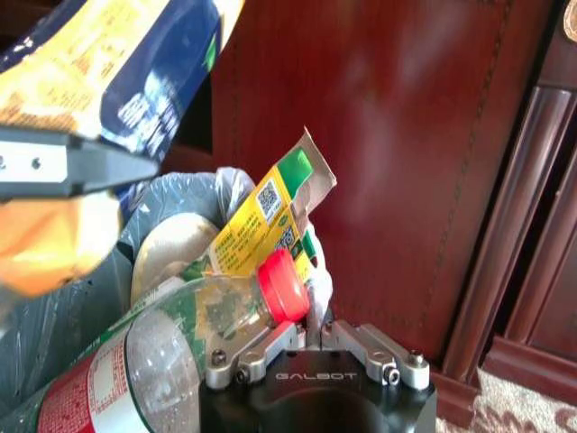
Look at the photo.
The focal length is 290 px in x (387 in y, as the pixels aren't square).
1. does the camera sit more than 850 mm from the spot at 425,280
nope
2. What's the camera depth reading for the spot at 396,46? Use a full sentence.
Seen from the camera, the spot at 396,46 lies at a depth of 404 mm.
3. Compute the depth difference, the spot at 510,416 minus the spot at 466,225. Use a full sentence.
The additional distance from the camera to the spot at 510,416, beyond the spot at 466,225, is 96 mm.
4. Taking the spot at 386,53 as the closer one, how much farther is the spot at 544,317? Use a full sentence.
Seen from the camera, the spot at 544,317 lies further off than the spot at 386,53 by about 156 mm.
